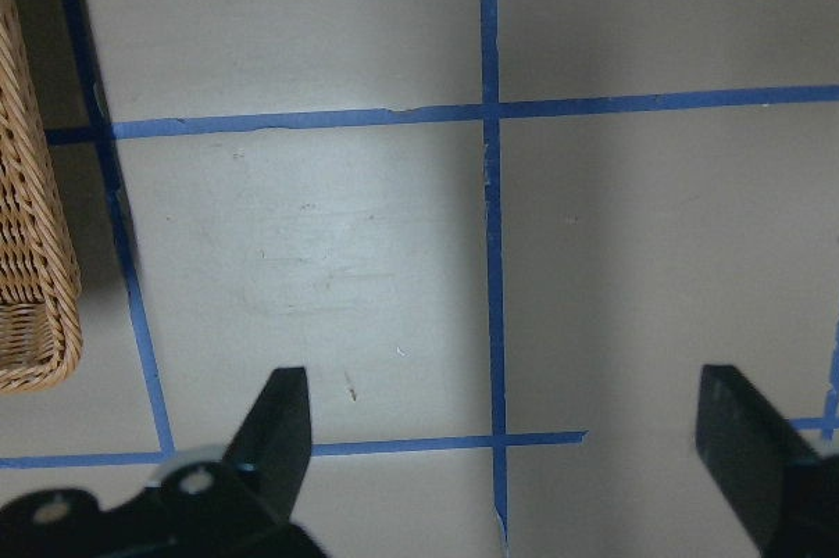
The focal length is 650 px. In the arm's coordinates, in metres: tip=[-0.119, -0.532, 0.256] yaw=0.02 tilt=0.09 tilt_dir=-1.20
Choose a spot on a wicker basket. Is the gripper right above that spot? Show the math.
Wicker basket: pixel (42, 343)
Where the gripper would land: (469, 166)
Error right in the image ≈ -0.255 m
Error up in the image ≈ -0.090 m
Image right, in the arm's axes = (cos(yaw), sin(yaw)) = (cos(0.02), sin(0.02)) = (1.000, 0.020)
Image up, in the arm's axes = (-sin(yaw), cos(yaw)) = (-0.020, 1.000)
Move = error right × image right + error up × image up = -0.255 × (1.000, 0.020) + (-0.090) × (-0.020, 1.000) = (-0.253, -0.095) m
Goal = tip + move = (-0.119, -0.532) + (-0.253, -0.095) = (-0.372, -0.627) m
Length of the move = √((-0.253)² + (-0.095)²) = 0.270 m
Lined up (within 0.02 m)? 0.270 ≥ 0.02, so no
